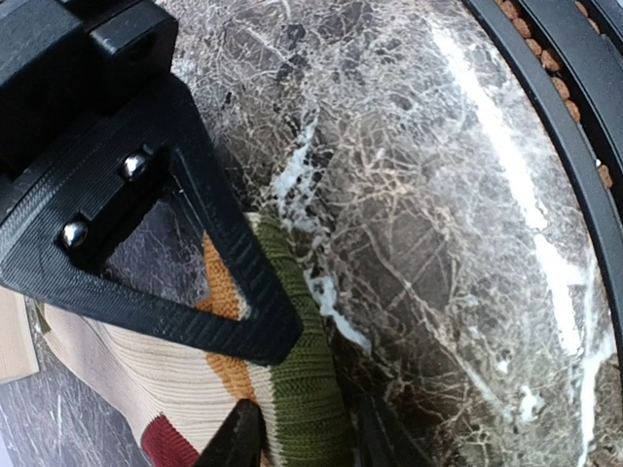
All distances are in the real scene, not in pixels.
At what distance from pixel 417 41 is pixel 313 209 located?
68 mm

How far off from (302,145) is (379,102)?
3.0cm

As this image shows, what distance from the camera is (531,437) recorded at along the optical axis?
7.4cm

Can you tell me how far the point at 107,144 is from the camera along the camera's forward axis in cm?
6.5

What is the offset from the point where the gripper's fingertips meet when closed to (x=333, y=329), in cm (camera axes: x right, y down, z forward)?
(0.7, -2.4, 1.1)

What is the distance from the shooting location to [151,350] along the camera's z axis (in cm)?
12.2

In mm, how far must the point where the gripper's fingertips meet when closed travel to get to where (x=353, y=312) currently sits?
34

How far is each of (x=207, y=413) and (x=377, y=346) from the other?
0.069 meters

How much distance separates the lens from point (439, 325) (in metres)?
0.090

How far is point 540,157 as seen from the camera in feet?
0.259

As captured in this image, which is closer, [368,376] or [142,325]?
[142,325]

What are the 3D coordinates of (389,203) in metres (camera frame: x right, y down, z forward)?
(0.026, -0.009, 0.098)

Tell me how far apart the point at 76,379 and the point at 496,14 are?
293 millimetres

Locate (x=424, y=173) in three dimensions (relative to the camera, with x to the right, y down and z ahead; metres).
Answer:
(0.036, -0.018, 0.094)

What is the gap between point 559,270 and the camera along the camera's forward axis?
76 mm

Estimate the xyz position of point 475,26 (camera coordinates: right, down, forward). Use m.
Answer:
(0.058, -0.070, 0.087)

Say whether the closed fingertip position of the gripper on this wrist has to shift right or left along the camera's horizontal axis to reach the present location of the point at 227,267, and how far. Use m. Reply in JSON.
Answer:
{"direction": "left", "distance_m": 0.022}

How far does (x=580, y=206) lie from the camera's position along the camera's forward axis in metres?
0.073

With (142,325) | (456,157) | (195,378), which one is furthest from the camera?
(195,378)

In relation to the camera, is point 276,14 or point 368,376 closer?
point 368,376

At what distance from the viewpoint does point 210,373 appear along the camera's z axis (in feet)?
0.359

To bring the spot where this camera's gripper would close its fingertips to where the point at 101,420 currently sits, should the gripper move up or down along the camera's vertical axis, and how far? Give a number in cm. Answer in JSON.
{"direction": "down", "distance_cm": 6.3}

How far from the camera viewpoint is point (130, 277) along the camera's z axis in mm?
147

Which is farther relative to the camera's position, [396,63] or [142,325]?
[396,63]

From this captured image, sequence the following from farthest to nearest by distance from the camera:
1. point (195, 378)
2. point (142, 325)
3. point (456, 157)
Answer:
point (195, 378) > point (456, 157) > point (142, 325)

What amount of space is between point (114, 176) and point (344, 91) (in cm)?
7.7

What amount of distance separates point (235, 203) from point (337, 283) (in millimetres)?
41
